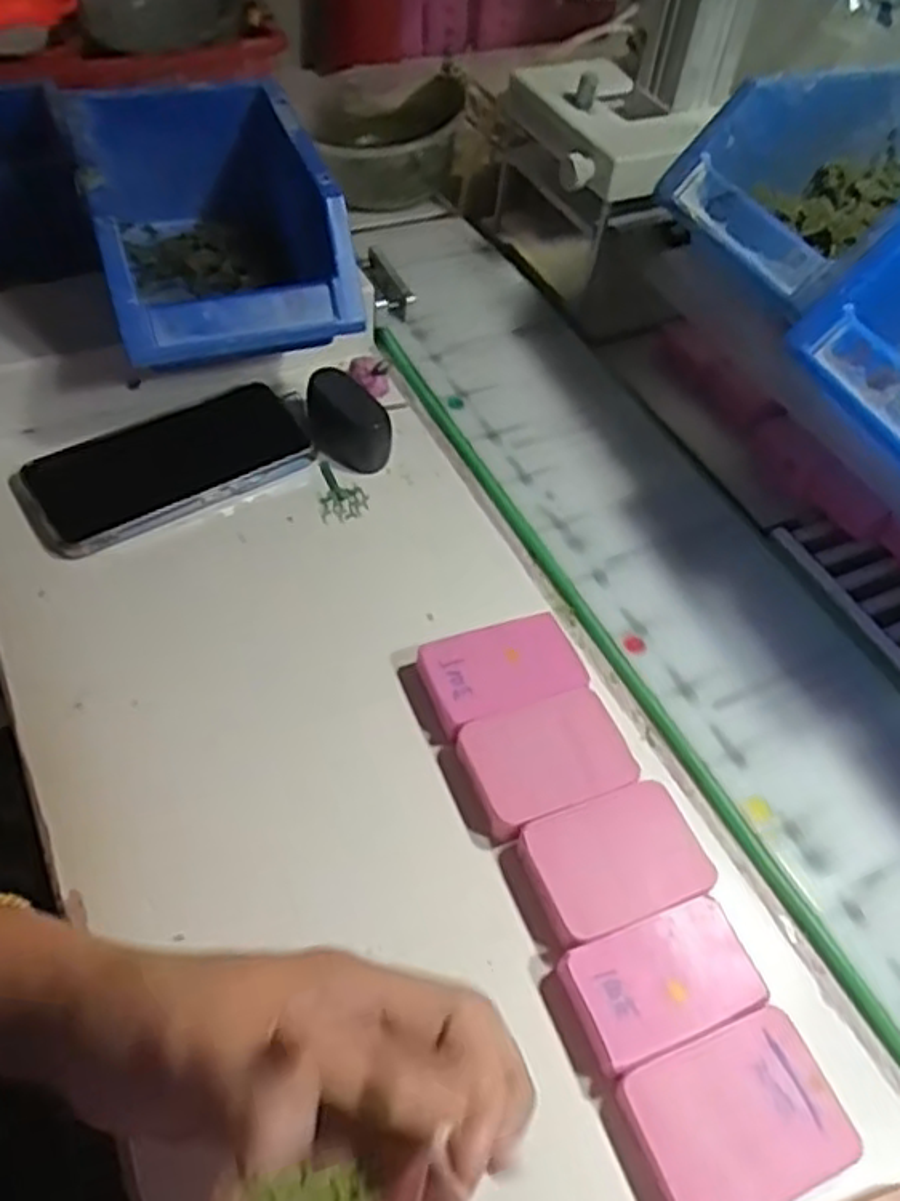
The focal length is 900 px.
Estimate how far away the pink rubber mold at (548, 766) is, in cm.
39.5
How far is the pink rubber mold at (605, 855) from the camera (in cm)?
36.5
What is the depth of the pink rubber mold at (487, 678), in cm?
42.0
